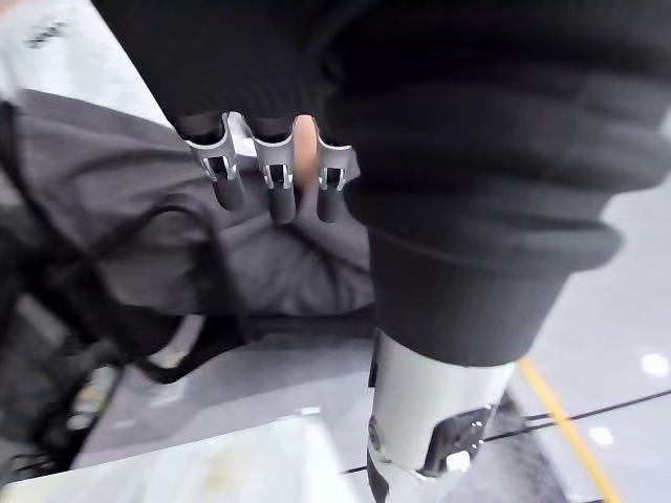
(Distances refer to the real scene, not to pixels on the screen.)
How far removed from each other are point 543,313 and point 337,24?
0.081 metres

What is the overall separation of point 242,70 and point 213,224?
0.413 metres

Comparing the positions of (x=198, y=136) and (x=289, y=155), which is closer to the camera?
(x=198, y=136)

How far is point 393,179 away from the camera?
0.065 m

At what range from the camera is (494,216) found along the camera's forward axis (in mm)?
60

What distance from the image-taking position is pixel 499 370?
3.85 inches

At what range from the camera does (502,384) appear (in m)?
0.107

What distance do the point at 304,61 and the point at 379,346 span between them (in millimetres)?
84

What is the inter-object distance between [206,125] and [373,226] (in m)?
0.071

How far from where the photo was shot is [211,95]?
0.076 metres

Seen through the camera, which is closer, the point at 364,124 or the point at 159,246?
the point at 364,124

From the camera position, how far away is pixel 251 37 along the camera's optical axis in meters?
0.063

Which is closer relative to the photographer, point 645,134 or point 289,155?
point 645,134

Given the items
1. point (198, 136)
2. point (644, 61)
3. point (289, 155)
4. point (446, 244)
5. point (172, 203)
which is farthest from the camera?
point (172, 203)

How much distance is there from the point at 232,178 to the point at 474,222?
14.1cm

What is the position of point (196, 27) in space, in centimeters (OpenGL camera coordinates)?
(-2.8, 4.5, -6.0)

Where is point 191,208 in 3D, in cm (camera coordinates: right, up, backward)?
(-20.9, 7.3, -43.0)

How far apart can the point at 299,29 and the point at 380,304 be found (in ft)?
0.233

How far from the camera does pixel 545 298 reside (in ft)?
0.239

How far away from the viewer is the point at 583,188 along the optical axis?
5.6cm

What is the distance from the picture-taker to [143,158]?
0.409 meters

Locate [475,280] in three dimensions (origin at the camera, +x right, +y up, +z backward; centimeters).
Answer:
(2.8, -0.4, -6.7)

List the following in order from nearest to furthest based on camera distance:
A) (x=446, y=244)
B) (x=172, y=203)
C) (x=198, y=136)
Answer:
(x=446, y=244) → (x=198, y=136) → (x=172, y=203)
